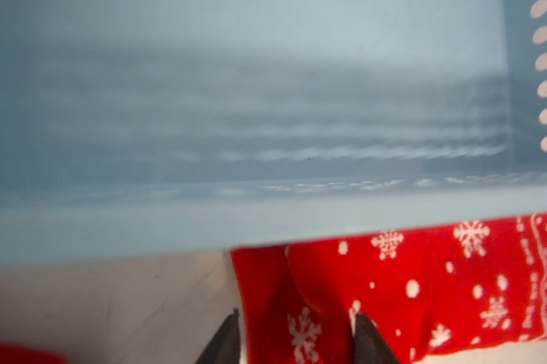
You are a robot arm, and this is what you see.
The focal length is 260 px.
Query: Looking at the image, how far left or right of the fingertips is the bear socks at pixel x=459, y=286? Reply in plain English.
Result: That's 0.077 meters right.
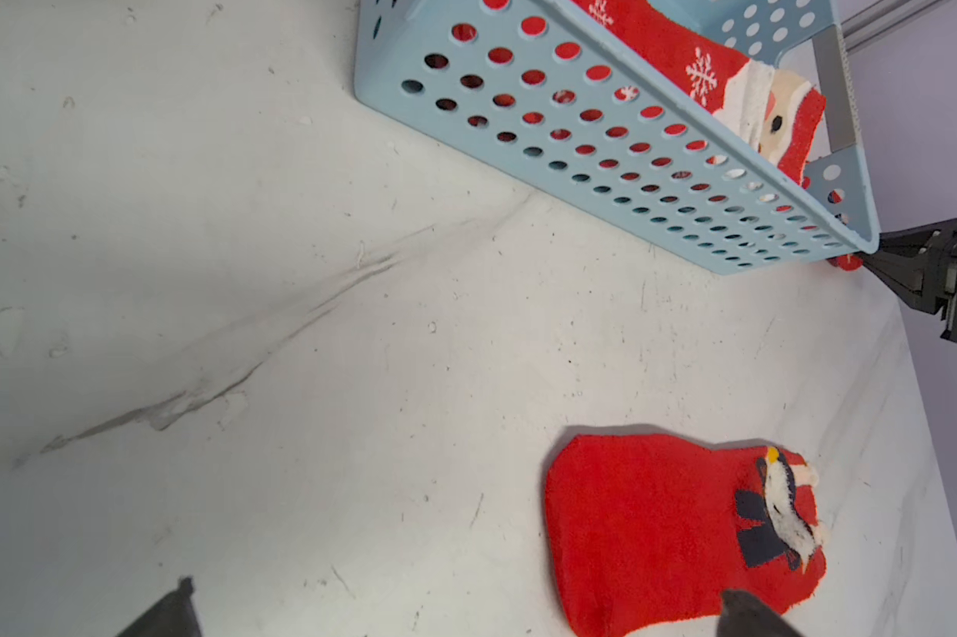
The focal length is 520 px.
Query: Looking at the image, how far left or right of the fingertips is the blue basket at pixel x=538, y=114? Reply in plain English.
Result: That's 0.028 meters right.
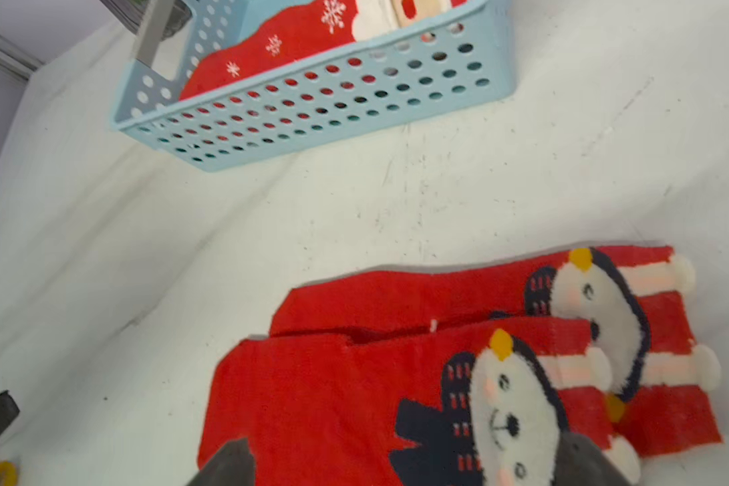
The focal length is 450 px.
Query: Looking at the image, how far left or right of the fingertips is the red snowflake sock at pixel x=295, y=35? Reply in plain English.
Result: That's 0.080 meters left.
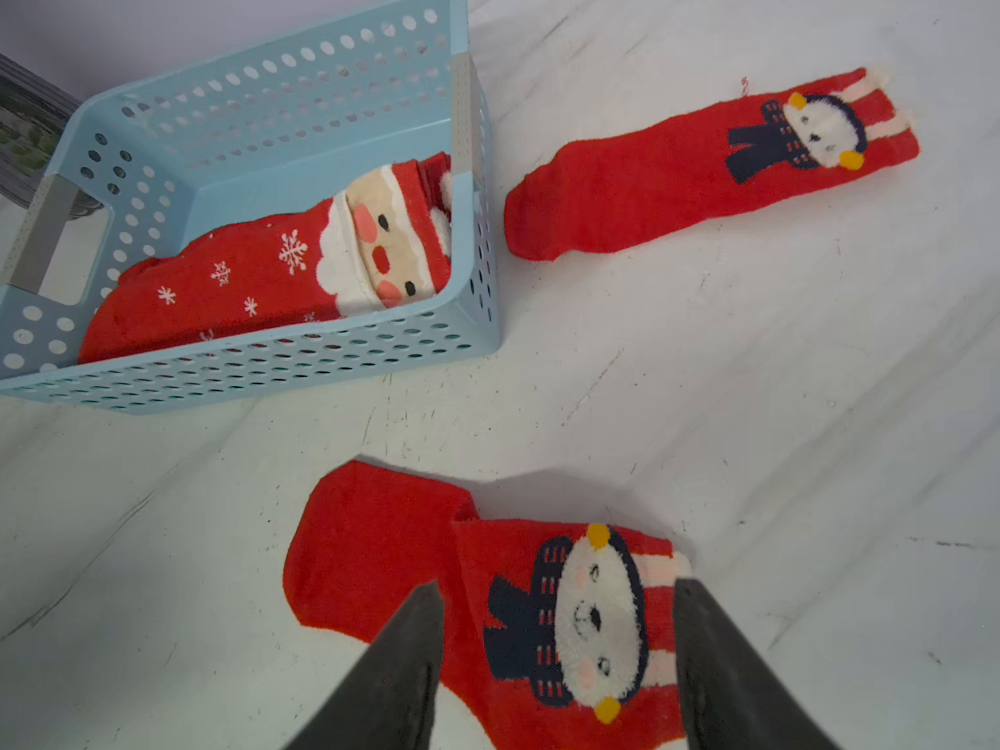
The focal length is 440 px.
Query: Looking at the image, how far left or right of the fingertips is the light-blue perforated basket at pixel x=240, y=374? Reply in plain English.
Result: That's 0.184 meters left.
